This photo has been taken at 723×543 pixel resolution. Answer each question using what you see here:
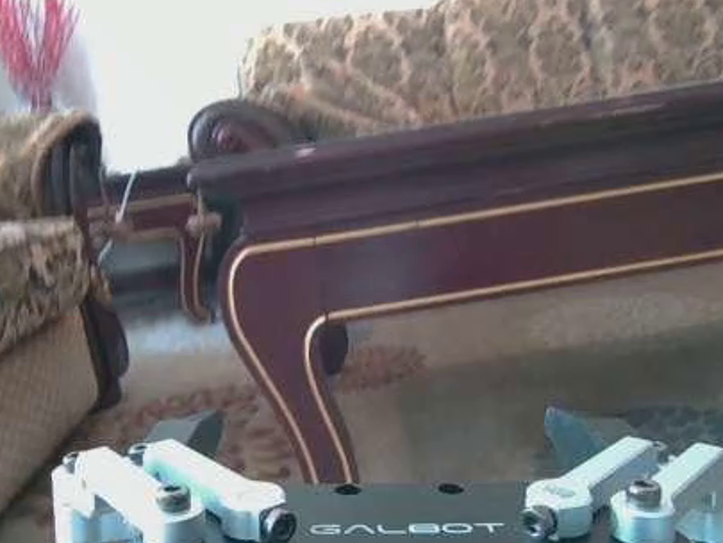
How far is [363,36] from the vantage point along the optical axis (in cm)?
251.9

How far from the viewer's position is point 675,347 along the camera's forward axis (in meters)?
1.404

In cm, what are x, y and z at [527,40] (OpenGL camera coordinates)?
(59.8, 83.5, -253.8)

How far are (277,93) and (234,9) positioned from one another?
0.898 metres

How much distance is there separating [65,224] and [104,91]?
1.716 m

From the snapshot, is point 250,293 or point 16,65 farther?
point 16,65

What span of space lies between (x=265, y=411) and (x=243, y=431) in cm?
8.9

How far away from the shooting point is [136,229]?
2053mm

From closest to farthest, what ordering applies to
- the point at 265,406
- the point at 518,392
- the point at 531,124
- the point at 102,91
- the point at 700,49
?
the point at 531,124 < the point at 518,392 < the point at 265,406 < the point at 700,49 < the point at 102,91

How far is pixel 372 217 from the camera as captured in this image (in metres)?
0.804

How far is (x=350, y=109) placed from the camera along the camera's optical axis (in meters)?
2.080

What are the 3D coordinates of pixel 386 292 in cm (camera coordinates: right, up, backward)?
(2.9, -2.4, -82.7)

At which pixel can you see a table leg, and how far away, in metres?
(290, 359), 0.838 metres

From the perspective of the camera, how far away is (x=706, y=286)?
1.767 metres

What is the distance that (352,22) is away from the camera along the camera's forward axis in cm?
253.7

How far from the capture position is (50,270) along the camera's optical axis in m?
1.157

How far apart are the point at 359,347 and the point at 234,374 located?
308 millimetres

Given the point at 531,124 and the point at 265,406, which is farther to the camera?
the point at 265,406
